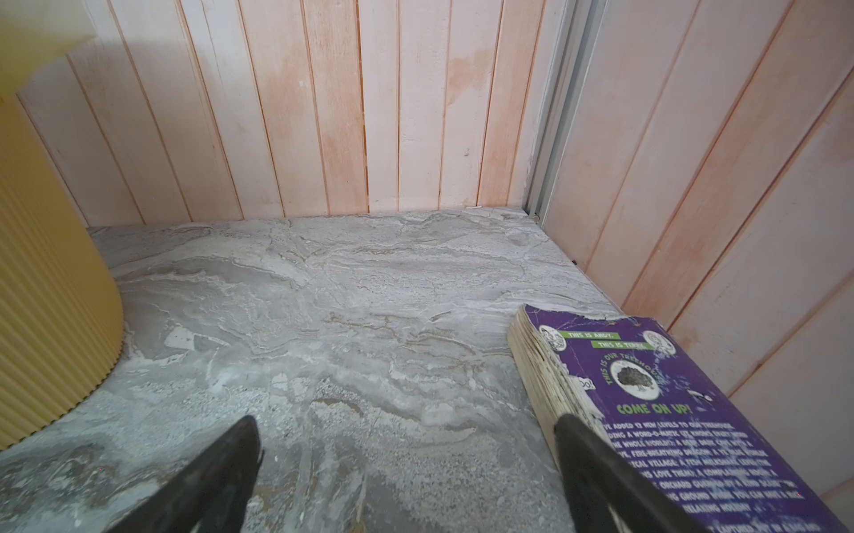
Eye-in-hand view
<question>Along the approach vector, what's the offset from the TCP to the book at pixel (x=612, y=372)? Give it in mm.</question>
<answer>~92 mm.</answer>
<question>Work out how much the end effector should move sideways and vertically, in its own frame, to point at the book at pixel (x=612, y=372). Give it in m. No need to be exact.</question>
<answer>Right: 0.15 m and down: 0.07 m.</answer>
